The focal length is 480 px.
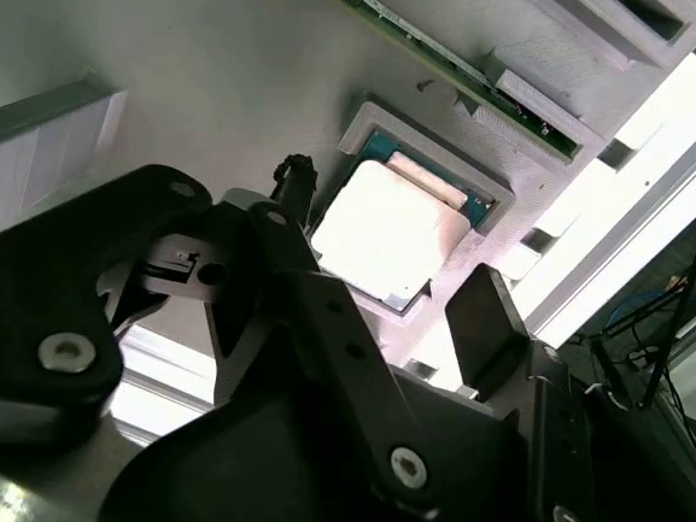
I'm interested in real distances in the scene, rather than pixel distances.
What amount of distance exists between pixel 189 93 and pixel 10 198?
2.40 inches

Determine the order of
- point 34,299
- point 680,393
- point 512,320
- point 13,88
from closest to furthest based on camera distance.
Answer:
1. point 34,299
2. point 512,320
3. point 13,88
4. point 680,393

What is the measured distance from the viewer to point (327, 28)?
142 millimetres

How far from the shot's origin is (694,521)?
0.079 metres

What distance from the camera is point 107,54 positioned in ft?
0.497

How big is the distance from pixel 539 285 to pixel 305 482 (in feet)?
0.504

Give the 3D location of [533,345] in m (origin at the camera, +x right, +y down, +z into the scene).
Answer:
(0.046, 0.021, 0.116)

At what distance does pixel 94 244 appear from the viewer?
0.260ft

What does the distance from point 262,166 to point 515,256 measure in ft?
0.332

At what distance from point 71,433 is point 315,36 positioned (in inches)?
4.92

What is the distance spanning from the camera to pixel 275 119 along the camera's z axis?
15.8 centimetres

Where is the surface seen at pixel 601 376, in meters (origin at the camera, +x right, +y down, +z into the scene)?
(0.603, 0.276, 1.114)

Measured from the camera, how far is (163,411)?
0.811 feet

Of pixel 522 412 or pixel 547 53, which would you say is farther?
pixel 547 53

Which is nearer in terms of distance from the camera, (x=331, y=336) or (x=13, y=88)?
(x=331, y=336)

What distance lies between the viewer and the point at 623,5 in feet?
0.384

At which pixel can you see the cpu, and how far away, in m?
(385, 238), 0.159 m

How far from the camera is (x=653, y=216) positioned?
17.1 cm
